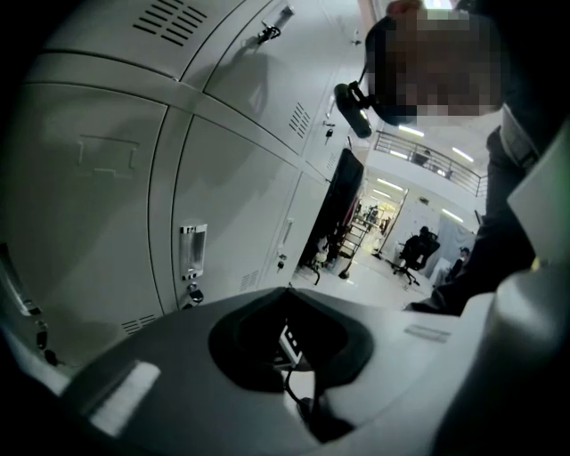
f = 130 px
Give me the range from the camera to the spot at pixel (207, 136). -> 13.5 centimeters
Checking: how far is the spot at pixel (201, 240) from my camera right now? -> 19.6 centimeters
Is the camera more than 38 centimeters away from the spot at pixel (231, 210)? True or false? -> false
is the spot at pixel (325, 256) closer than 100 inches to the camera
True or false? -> true
